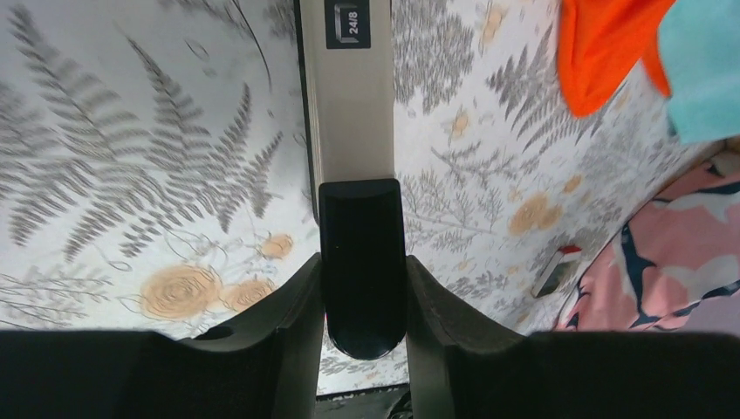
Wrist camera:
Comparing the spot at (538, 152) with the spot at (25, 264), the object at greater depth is the spot at (538, 152).
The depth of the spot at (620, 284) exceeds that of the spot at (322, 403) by 13.2 cm.
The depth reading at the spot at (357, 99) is 11.1 cm.
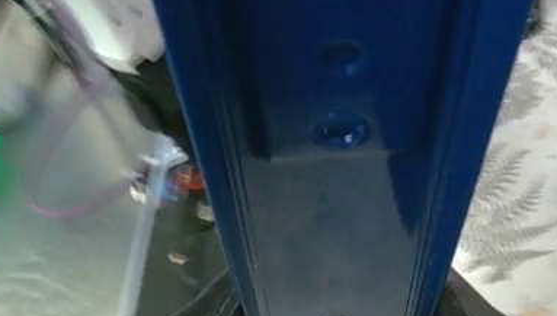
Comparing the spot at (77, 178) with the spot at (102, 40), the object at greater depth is the spot at (77, 178).
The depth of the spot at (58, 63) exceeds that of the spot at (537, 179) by 56.9 cm.
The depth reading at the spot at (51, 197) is 75.4 cm.
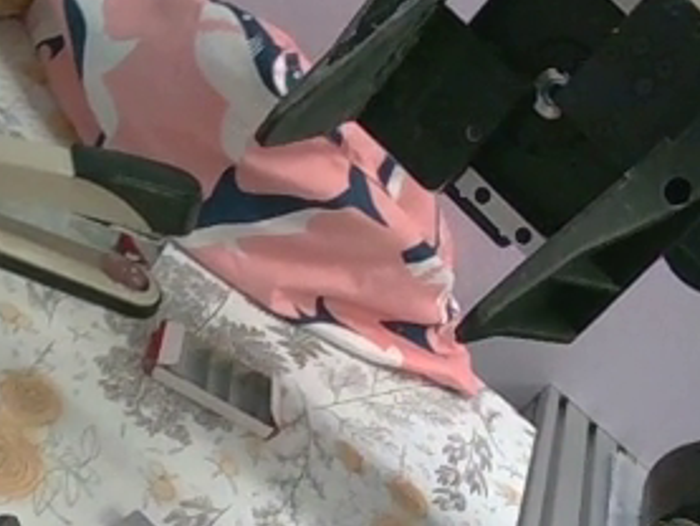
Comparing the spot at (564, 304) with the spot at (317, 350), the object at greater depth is the spot at (317, 350).
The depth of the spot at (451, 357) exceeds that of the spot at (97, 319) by 20.1 cm.
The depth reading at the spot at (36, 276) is 51.1 cm.
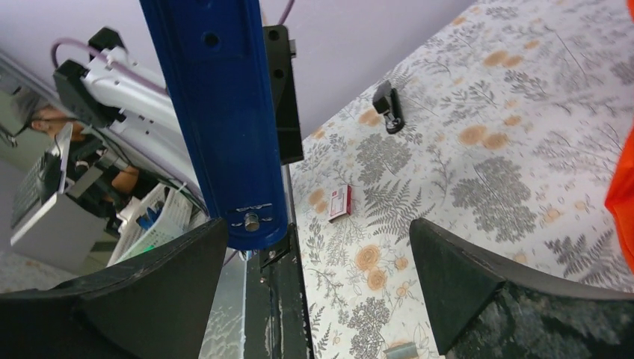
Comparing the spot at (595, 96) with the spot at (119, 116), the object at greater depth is the spot at (119, 116).
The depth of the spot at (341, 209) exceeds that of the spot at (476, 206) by 15.1 cm.
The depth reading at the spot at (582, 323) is 5.1 cm.
